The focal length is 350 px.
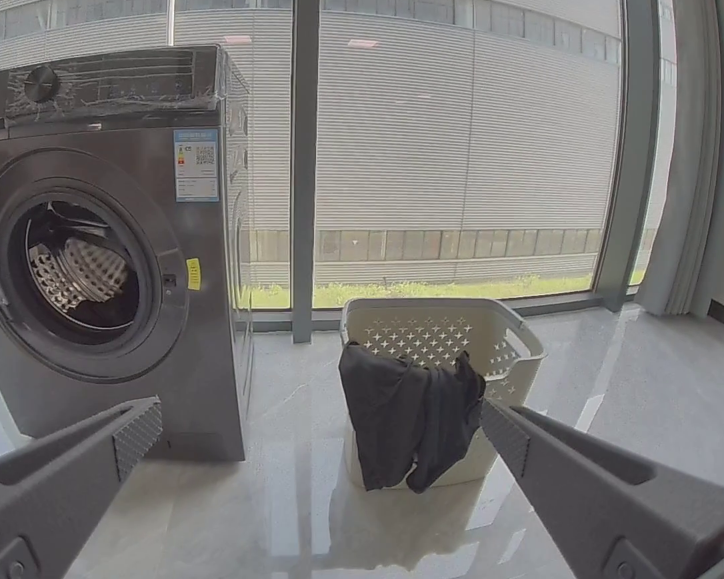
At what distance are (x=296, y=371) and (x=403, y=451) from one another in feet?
1.899

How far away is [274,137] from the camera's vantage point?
3.316ft

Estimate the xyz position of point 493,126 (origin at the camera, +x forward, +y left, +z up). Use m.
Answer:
(1.163, -0.500, 0.580)

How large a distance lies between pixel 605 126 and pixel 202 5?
1.690 metres

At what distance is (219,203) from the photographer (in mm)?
479

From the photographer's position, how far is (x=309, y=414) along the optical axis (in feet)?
2.973

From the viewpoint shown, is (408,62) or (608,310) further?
(608,310)

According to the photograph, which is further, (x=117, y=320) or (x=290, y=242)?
(x=290, y=242)

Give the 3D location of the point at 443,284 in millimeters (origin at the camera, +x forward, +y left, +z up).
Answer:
(1389, -323, 17)

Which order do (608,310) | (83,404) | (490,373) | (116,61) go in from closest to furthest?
1. (116,61)
2. (83,404)
3. (490,373)
4. (608,310)

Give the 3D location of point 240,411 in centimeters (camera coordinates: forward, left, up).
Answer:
(66.7, 23.7, -25.3)

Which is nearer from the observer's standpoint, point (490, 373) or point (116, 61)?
point (116, 61)

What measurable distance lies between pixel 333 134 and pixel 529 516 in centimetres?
115.3

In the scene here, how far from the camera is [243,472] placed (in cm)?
71.2

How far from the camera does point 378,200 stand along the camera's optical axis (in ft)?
3.873

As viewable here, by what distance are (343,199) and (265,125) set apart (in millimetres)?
362

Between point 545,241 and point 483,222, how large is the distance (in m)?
0.355

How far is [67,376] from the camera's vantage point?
0.548 metres

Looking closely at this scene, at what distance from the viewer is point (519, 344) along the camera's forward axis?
718 mm

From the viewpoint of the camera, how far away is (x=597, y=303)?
158.7 centimetres

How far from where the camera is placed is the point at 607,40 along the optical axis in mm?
1115

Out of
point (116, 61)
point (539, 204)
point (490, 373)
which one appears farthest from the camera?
point (539, 204)

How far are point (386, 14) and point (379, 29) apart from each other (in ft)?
0.182
